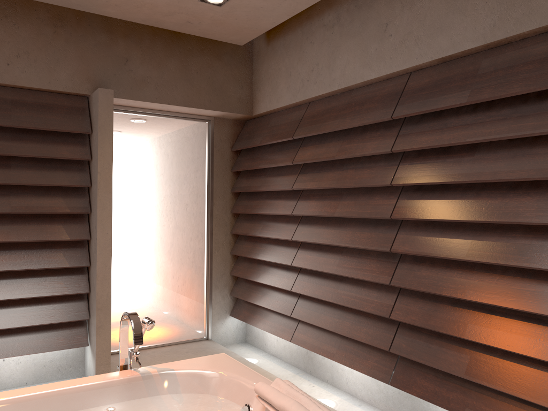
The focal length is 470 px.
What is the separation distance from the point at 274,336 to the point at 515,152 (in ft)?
8.41

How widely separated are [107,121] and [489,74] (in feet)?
7.87

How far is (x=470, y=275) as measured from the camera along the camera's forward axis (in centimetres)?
233

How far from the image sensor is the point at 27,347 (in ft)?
10.4

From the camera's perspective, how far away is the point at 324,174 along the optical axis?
328cm

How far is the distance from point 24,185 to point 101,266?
2.50ft

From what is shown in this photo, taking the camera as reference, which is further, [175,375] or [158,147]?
[158,147]

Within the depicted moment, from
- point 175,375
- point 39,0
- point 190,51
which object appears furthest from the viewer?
point 190,51

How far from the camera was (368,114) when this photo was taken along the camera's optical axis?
9.49 feet

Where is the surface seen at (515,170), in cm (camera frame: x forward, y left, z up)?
(210, -107, 16)

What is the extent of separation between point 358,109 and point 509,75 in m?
1.01

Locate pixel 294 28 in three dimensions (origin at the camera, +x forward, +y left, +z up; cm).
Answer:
(365, -16, 136)

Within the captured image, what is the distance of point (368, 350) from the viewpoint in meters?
2.93

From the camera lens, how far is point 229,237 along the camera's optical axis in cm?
435

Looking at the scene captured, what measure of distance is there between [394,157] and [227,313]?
2.30 m

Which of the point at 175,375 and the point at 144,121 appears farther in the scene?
the point at 144,121

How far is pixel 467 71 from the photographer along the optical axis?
7.86 feet

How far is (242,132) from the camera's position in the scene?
435 cm

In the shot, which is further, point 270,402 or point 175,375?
point 175,375

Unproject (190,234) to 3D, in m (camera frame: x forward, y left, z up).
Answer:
(4.17, 0.74, -0.26)

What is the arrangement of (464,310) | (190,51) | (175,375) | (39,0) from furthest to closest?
(190,51) > (39,0) > (464,310) > (175,375)

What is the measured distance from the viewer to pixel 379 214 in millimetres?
2778

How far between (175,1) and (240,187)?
169 cm
